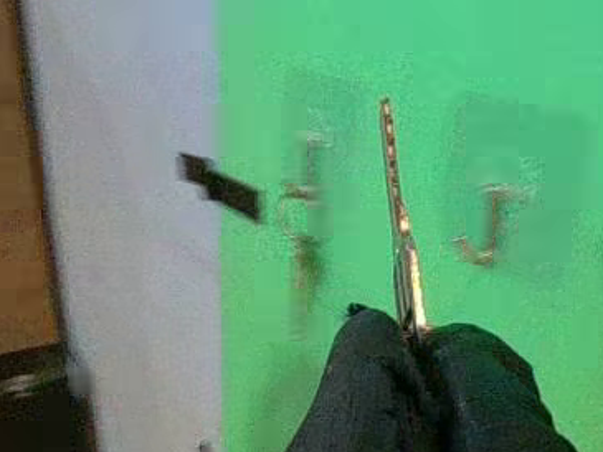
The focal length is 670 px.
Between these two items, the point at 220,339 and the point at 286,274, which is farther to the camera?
the point at 220,339

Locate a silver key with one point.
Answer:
(397, 207)

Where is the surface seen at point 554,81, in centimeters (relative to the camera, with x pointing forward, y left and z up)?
(17.5, -6.7, 3.8)

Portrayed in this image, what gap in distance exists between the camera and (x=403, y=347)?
8.2cm

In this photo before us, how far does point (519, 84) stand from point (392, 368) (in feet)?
0.435

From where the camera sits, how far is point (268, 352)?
13.53 inches

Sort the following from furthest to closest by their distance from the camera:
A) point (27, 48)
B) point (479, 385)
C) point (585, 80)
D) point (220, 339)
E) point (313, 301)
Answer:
point (27, 48) > point (220, 339) > point (313, 301) > point (585, 80) > point (479, 385)

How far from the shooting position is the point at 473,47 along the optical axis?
0.645ft

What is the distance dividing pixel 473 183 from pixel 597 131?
0.045 m

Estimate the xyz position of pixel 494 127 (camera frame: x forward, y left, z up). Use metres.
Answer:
(0.194, -0.056, 0.028)

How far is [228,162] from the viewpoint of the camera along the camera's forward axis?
0.345m

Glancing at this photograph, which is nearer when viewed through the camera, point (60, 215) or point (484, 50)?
point (484, 50)

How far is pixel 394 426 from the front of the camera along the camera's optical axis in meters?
0.064

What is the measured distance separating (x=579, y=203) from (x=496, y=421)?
122 millimetres

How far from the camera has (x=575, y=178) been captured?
0.173 meters

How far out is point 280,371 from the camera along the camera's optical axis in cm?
33.5

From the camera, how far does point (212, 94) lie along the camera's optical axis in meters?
0.352

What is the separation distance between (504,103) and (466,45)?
22mm
